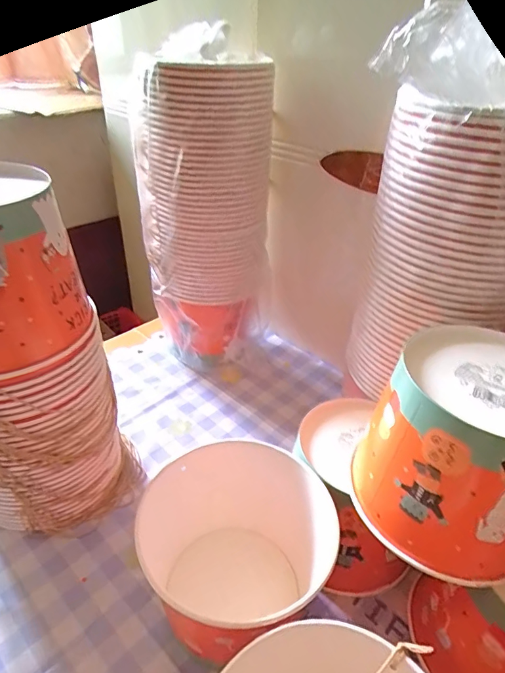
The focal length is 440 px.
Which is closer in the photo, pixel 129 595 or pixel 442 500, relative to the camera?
pixel 442 500

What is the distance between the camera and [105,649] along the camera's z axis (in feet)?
1.300

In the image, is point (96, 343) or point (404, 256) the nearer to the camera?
point (404, 256)

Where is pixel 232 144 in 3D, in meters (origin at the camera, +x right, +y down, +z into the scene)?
(-0.025, -0.243, 0.559)

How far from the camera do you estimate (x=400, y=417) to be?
0.324m

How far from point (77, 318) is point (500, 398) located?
1.165ft

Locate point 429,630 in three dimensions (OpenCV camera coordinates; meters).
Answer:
(0.158, 0.261, 0.393)

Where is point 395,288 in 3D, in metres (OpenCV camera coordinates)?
(0.137, -0.046, 0.422)

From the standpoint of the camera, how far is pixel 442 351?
356mm

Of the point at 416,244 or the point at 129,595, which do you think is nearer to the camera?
the point at 416,244

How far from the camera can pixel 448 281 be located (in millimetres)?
390

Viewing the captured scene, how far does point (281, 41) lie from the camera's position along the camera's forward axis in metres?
0.688

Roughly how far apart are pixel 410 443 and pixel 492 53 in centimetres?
31.5

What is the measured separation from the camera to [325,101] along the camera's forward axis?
2.732ft

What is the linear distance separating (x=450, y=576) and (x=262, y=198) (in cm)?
48.7

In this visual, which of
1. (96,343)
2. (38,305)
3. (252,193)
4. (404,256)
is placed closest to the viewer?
(38,305)

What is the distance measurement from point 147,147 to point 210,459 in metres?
0.398

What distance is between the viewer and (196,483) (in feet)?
1.427

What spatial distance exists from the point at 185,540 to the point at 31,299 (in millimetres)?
283

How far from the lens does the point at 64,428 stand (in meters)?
0.425

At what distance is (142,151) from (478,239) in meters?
0.436

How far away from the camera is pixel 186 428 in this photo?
24.89 inches

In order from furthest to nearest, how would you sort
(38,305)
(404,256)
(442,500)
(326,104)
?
(326,104) > (404,256) > (38,305) > (442,500)
